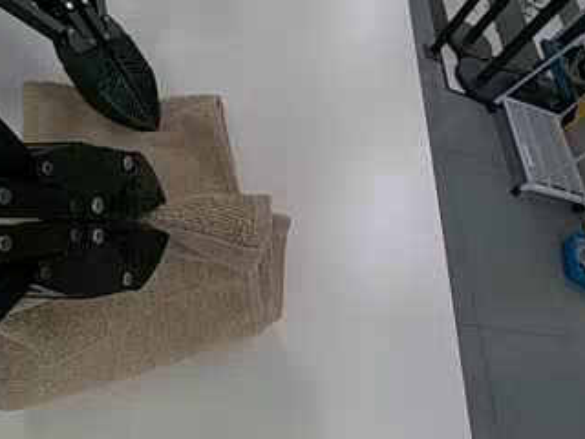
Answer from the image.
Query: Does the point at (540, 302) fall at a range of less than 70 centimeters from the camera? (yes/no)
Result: No.
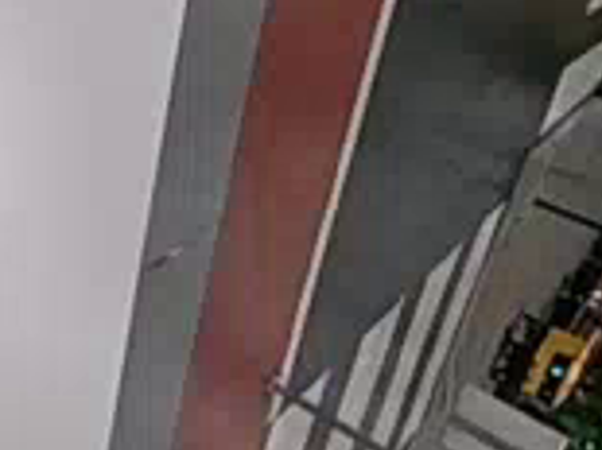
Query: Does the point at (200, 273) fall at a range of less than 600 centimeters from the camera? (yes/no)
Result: Yes.
